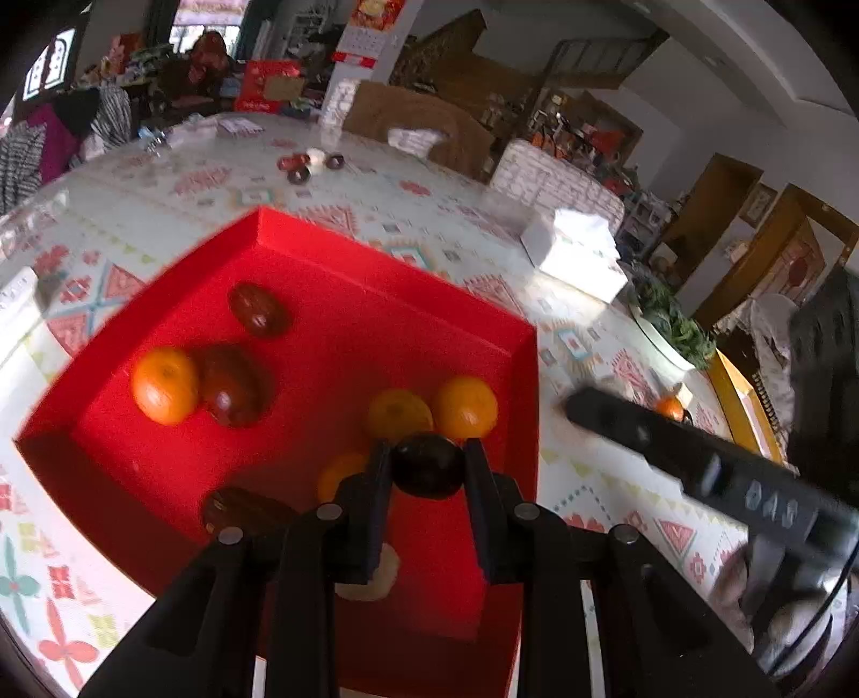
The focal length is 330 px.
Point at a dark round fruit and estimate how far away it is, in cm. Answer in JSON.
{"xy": [428, 466], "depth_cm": 10.8}
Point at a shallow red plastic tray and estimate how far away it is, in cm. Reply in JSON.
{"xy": [529, 376], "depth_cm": 21.0}
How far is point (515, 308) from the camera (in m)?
0.315
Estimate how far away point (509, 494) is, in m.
0.087
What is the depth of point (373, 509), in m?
0.080
